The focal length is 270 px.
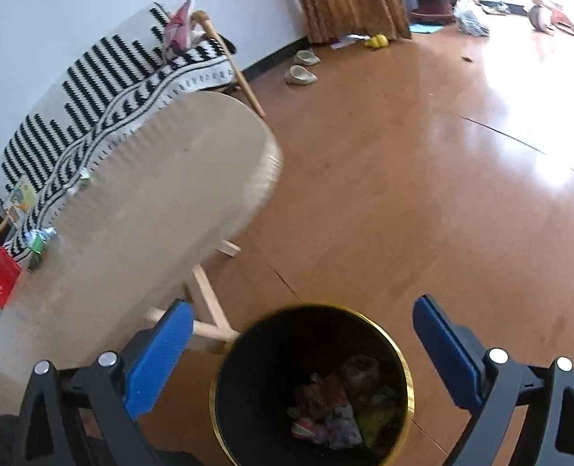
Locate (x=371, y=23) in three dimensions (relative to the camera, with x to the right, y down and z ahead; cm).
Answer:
(55.0, -142.1, 137.9)

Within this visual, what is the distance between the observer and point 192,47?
96.0 centimetres

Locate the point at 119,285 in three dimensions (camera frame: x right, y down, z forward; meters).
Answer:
(-0.142, 0.045, 0.197)

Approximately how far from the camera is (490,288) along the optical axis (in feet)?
1.506

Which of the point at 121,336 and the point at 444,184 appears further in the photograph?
the point at 444,184

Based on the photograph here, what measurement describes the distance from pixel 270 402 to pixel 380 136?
0.857 meters

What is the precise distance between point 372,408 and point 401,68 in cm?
142.3

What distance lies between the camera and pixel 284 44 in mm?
1768

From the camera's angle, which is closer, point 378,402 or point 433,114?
point 378,402

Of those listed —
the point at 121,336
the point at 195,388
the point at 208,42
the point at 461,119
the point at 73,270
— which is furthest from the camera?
the point at 208,42

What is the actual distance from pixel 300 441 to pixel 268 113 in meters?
1.357

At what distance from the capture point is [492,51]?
947 mm

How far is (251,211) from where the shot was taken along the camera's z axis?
191mm

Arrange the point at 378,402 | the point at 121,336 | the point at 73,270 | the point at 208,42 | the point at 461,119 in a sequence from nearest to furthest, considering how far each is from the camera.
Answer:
1. the point at 121,336
2. the point at 73,270
3. the point at 378,402
4. the point at 461,119
5. the point at 208,42

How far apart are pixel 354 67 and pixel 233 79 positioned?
2.273 ft

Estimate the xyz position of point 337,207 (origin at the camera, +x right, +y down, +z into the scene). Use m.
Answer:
(0.142, -0.071, 0.764)

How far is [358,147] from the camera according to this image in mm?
880

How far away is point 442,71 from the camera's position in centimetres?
97.6

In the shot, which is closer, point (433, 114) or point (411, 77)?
point (433, 114)

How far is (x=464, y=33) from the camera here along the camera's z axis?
1.169 metres

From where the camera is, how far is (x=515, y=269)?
0.448m

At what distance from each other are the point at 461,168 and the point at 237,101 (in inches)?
26.04

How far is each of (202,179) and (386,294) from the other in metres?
0.480
